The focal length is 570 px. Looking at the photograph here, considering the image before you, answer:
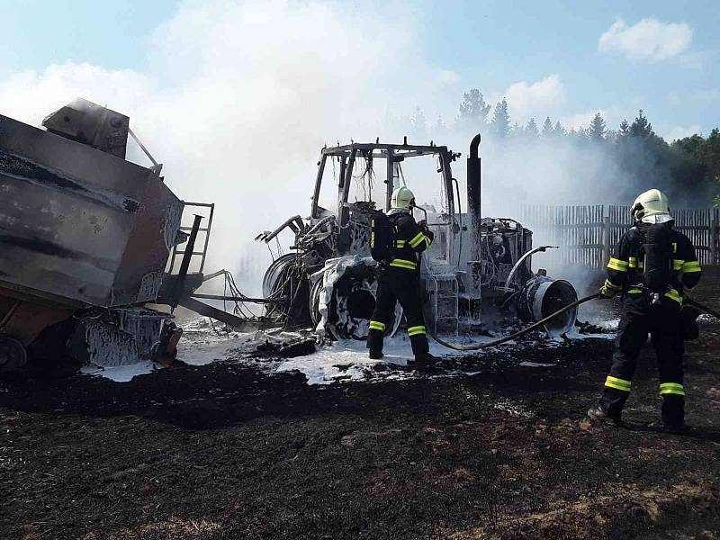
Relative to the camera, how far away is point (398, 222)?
6234mm

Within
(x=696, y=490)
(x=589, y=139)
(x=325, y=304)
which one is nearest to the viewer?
(x=696, y=490)

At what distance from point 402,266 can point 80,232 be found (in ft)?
10.7

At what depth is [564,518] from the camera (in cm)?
268

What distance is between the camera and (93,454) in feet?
11.7

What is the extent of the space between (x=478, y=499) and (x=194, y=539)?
1.39 m

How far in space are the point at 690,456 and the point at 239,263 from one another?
34.4 feet

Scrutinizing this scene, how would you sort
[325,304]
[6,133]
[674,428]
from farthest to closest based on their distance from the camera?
[325,304]
[6,133]
[674,428]

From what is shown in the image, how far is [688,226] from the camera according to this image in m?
18.4

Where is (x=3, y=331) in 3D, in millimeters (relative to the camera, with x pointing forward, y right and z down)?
(5297, -3334, 576)

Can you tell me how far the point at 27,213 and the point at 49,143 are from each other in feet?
2.29

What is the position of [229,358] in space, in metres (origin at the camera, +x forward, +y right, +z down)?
(6.39, -1.48, 1.00)

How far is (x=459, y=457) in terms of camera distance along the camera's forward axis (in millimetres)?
3473

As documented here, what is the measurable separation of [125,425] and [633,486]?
3.34 m

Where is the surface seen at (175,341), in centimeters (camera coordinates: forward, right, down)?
(597, -195, 75)

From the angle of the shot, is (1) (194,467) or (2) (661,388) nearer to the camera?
(1) (194,467)

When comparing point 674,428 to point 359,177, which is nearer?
point 674,428

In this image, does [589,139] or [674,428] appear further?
[589,139]

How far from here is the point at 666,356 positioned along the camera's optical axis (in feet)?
13.3

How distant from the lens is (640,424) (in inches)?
163

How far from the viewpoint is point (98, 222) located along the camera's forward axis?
5539mm

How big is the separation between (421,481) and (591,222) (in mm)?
16764

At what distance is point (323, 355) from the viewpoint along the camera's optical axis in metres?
6.36
